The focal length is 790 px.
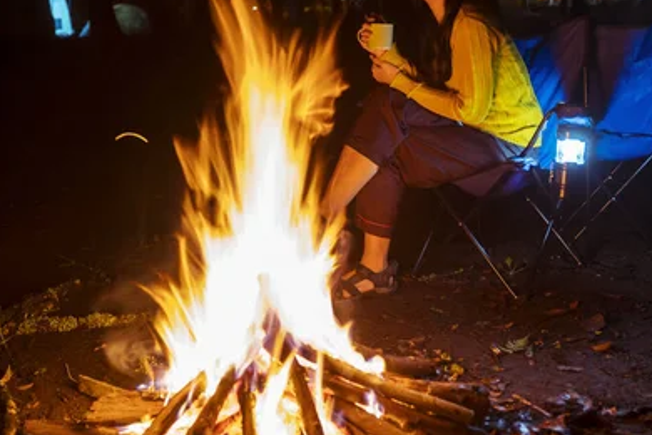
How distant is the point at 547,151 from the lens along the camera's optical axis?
16.3ft

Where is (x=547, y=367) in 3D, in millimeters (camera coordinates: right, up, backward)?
(1032, -696, -3718)

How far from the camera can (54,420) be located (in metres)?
3.24

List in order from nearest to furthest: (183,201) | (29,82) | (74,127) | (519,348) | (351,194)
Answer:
(519,348) < (351,194) < (183,201) < (74,127) < (29,82)

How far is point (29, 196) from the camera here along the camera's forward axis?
296 inches

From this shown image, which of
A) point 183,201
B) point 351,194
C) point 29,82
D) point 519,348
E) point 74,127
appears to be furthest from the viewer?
point 29,82

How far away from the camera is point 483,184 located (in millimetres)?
4727

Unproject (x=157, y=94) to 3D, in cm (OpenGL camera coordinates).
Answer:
(-313, 229, -1475)

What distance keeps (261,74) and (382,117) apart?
88 cm

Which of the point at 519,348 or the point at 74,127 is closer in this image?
the point at 519,348

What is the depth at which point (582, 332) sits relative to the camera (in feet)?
13.4

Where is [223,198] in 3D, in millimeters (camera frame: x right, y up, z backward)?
(-628, 119, -4863)

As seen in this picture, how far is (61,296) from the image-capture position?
15.8ft

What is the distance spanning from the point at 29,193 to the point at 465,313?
4920 millimetres

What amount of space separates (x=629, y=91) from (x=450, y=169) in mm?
1316

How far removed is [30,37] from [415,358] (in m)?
32.7

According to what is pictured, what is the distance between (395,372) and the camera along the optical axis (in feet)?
11.3

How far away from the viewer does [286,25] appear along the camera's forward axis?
2854 cm

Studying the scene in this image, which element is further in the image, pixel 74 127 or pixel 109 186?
pixel 74 127

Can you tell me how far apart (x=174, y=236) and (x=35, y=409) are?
8.30 feet

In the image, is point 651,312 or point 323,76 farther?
point 323,76

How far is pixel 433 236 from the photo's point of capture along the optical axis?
571 centimetres

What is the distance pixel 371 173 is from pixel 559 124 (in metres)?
1.21
